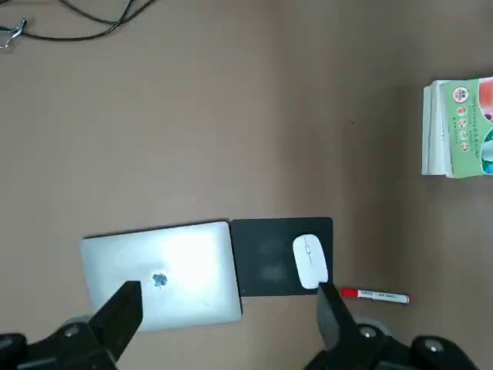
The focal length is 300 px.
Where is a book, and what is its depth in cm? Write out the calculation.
Location: (457, 107)
Edges: (457, 80), (457, 177)
Size in pixels = 177 - 80 = 97 px
Physical size ≈ 17.8 cm
Depth = focal length × physical size / size in pixels = 300 × 17.8 / 97 = 55.1 cm
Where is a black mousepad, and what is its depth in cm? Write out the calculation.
Location: (263, 242)
Edges: (281, 219), (283, 295)
Size in pixels = √((283 - 281)² + (295 - 219)²) = 76 px
Physical size ≈ 16.1 cm
Depth = focal length × physical size / size in pixels = 300 × 16.1 / 76 = 63.6 cm
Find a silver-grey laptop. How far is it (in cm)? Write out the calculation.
Location: (182, 265)
Edges: (89, 288), (235, 270)
Size in pixels = √((235 - 89)² + (288 - 270)²) = 147 px
Physical size ≈ 30.2 cm
Depth = focal length × physical size / size in pixels = 300 × 30.2 / 147 = 61.6 cm
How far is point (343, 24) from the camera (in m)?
0.569
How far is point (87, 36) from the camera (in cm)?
56.9
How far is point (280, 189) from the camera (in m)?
0.599
